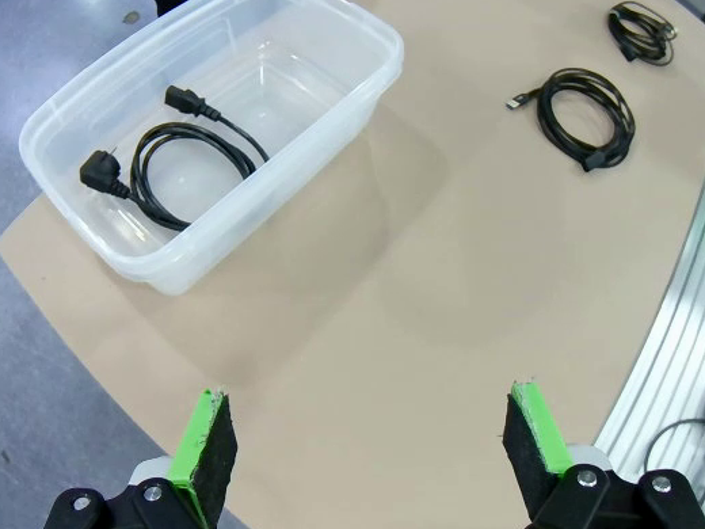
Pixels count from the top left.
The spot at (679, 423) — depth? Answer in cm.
58.5 centimetres, roughly.
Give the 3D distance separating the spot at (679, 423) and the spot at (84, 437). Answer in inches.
About 53.2 inches.
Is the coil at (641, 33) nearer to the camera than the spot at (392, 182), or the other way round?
The spot at (392, 182), it seems.
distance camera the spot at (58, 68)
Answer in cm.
Its depth is about 162.2 centimetres.
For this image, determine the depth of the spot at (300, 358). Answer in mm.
The depth is 425 millimetres.
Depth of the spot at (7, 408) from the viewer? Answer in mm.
Estimated at 1134 millimetres.
